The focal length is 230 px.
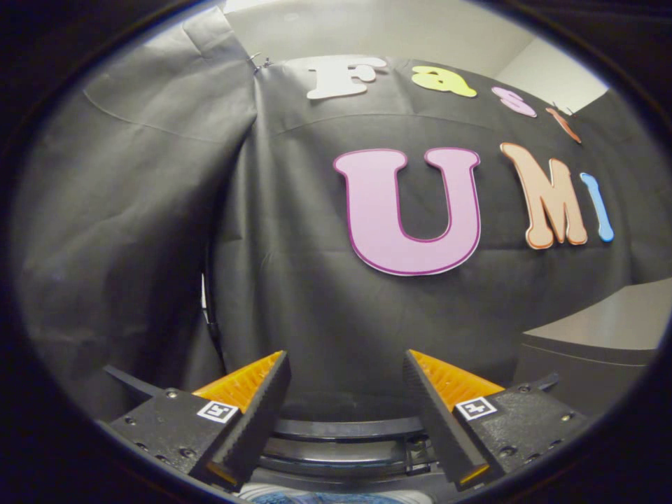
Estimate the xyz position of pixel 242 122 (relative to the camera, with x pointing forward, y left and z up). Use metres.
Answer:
(0.431, 0.229, 0.357)

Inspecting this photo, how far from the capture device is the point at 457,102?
414mm

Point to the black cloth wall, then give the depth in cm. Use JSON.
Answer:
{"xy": [319, 315], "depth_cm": 34.2}

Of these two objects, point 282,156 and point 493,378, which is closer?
point 493,378

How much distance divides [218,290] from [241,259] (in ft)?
0.269

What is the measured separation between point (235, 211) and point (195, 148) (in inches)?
6.93

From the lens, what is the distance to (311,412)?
315 mm

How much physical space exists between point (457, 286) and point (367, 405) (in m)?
0.280

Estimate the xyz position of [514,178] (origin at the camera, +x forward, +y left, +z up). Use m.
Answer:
(0.349, -0.366, 0.183)

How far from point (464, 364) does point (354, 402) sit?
0.665ft

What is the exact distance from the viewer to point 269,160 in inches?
16.41

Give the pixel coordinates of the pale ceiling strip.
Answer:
(389, 29)

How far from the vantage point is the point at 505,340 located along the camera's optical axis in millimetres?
294

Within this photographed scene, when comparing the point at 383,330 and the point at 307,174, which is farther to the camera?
the point at 307,174

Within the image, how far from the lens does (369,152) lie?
1.252 feet

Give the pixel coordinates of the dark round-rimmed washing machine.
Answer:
[347,437]

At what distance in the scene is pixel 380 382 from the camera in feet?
1.011

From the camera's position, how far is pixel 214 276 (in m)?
0.377

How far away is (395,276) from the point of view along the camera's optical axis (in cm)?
34.1
